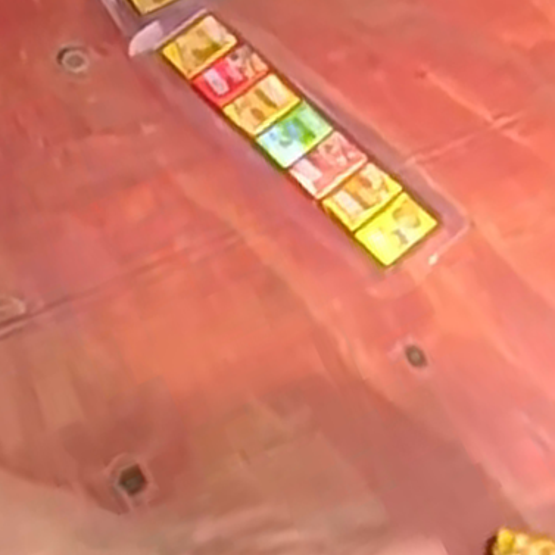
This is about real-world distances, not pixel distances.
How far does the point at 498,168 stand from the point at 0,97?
0.186 meters

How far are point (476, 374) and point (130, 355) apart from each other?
0.381 feet

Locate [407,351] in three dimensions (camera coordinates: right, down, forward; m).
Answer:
(0.044, 0.025, 0.397)

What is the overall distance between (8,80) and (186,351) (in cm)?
12.7

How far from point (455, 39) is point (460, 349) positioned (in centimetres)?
12.6

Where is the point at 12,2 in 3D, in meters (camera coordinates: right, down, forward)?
(-0.103, -0.106, 0.442)

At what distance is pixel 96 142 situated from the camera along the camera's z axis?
1.385ft

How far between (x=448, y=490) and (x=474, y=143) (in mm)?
129

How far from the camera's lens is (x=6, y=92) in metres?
0.428

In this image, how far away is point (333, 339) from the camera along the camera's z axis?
0.396 metres

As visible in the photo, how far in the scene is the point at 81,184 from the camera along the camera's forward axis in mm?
413

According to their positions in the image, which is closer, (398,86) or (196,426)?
(196,426)

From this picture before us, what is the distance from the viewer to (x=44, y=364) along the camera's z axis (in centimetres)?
39.0

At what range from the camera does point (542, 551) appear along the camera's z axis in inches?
14.23

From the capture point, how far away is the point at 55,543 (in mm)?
317

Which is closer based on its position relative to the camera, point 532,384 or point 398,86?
point 532,384

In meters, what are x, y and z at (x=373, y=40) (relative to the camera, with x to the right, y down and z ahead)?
(0.037, -0.092, 0.442)

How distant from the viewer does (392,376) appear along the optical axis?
1.294 ft

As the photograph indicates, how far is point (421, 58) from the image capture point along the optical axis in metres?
0.440

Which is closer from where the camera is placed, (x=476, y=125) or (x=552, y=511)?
(x=552, y=511)

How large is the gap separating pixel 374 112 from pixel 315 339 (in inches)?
3.70
